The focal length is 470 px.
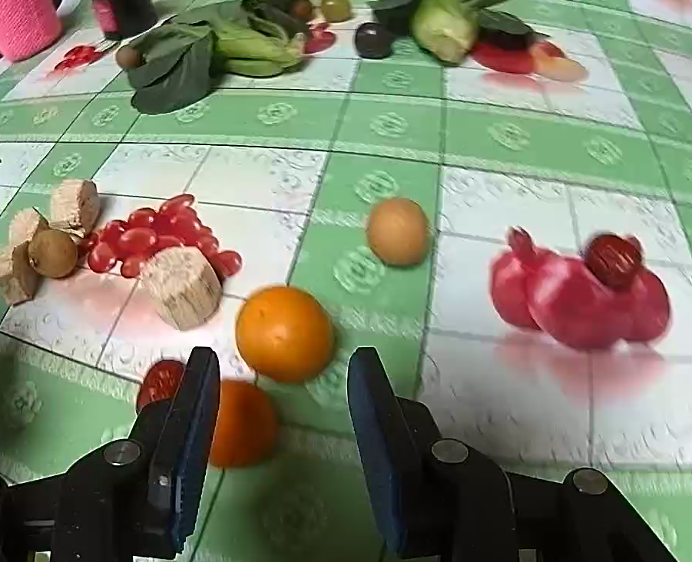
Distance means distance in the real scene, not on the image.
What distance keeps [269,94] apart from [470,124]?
126 millimetres

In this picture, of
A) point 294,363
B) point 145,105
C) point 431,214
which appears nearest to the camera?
point 294,363

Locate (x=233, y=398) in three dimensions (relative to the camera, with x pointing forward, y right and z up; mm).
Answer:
(143, -34, -37)

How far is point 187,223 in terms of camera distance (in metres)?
0.22

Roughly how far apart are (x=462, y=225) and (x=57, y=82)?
35.8 cm

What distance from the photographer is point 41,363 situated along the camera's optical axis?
175 millimetres

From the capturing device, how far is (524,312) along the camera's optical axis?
7.16 inches

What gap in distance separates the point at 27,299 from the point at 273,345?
0.14m

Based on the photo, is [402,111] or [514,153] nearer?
[514,153]

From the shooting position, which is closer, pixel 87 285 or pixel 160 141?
pixel 87 285

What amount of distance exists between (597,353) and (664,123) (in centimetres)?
19.4

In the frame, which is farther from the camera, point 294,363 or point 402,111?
point 402,111

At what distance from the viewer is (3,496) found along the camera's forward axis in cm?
5.8

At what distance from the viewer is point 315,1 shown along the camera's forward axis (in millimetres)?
373

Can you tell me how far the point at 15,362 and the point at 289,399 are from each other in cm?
12.8

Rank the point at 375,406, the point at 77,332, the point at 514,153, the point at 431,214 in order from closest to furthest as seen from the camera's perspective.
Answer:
the point at 375,406, the point at 77,332, the point at 431,214, the point at 514,153

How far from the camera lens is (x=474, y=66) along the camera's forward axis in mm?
294

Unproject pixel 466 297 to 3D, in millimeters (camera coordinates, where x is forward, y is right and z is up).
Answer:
(188, 49, -7)

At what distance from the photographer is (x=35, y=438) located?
0.15 m

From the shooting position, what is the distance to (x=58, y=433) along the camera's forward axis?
0.512ft

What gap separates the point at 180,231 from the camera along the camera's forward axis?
215 millimetres

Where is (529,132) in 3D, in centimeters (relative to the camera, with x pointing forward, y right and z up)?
(24.8, 10.7, 8.2)

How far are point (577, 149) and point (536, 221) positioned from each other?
6.9 centimetres
